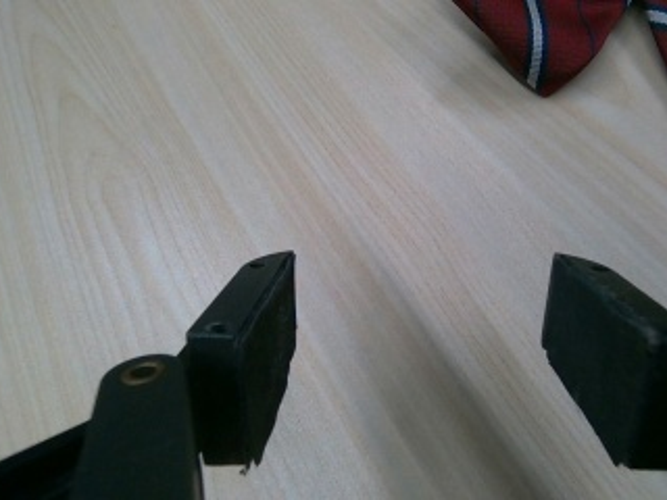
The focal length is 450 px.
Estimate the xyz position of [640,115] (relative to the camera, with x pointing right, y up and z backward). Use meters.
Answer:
(0.103, 0.045, -0.142)

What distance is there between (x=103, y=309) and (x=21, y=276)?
38 mm

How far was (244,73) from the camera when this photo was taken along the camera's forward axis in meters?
0.184

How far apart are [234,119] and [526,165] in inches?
4.29

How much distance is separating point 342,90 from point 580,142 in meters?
0.087

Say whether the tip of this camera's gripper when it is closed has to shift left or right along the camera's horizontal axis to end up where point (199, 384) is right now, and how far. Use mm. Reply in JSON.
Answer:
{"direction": "left", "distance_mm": 39}

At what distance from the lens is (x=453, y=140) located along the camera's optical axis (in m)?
0.154

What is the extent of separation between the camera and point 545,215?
0.453 ft

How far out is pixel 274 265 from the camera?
0.090 metres

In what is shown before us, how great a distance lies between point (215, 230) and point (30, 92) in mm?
117

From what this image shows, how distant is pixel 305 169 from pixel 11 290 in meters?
0.115

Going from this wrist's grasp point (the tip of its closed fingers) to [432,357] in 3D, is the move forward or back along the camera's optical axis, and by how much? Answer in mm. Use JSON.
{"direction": "forward", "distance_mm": 21}

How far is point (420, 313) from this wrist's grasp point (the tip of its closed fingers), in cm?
3.0

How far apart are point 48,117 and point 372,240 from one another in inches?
5.91

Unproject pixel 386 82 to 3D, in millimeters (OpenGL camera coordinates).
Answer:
(20, 63, -168)

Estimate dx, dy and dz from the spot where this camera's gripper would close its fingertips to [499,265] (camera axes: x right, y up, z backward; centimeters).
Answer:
(3.2, 0.2, -2.5)

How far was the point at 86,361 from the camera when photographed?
15.8cm

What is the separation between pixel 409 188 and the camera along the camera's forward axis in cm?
15.2

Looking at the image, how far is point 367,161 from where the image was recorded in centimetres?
15.9

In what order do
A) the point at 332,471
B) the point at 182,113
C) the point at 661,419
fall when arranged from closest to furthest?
the point at 661,419
the point at 332,471
the point at 182,113

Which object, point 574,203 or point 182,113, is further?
point 182,113

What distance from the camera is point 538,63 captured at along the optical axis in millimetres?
143

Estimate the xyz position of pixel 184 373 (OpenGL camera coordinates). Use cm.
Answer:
(-2.1, -1.8, -6.7)

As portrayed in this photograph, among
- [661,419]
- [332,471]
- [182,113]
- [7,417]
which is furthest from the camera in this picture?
[182,113]

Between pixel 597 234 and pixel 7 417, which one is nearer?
pixel 597 234

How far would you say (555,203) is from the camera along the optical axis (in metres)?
0.139
